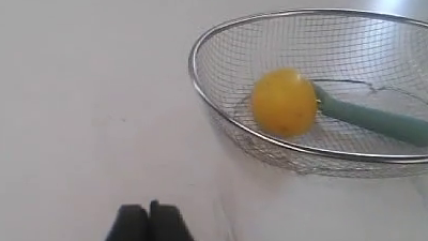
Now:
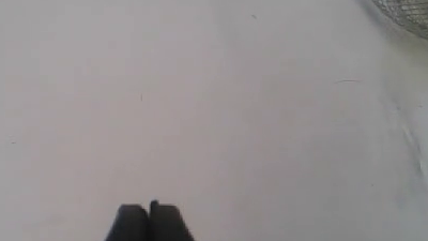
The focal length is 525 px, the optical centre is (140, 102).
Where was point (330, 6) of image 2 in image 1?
[184, 119]
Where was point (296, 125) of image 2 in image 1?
hidden
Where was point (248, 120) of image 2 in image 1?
[112, 222]
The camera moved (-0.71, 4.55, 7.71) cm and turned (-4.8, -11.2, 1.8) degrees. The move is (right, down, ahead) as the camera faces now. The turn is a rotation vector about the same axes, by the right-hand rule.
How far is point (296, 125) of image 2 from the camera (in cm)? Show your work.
Match in image 1: hidden, so can't triangulate
Depth by eye ≈ 31.4 cm
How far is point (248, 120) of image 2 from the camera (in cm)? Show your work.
Match in image 1: (112, 222)
Lens distortion: small
Corrected for the turn = (112, 222) rotated by (4.8, 11.2, -1.8) degrees = (218, 176)
Disparity in y = 176 - 120 = 56 px
Pixels from centre = 176 - 102 = 74 px
Depth = (focal length * move down - pixels from centre * move ahead) / disparity = (525 * 4.55 - 74 * 7.71) / 56 = (2388.75 - 570.54) / 56 = 1818.21 / 56 = 32.5 cm
